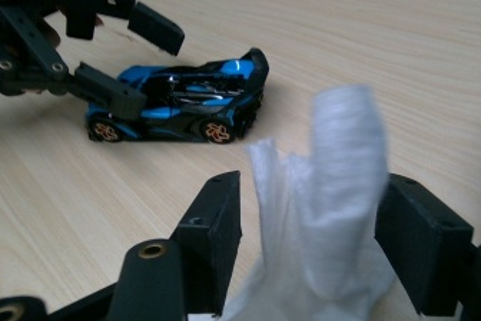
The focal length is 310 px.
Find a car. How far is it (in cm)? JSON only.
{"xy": [203, 98], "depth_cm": 20.9}
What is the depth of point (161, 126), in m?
0.216
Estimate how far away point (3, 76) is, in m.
0.167
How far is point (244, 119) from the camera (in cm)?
21.2
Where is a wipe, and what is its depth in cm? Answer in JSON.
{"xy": [319, 280], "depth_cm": 14.2}
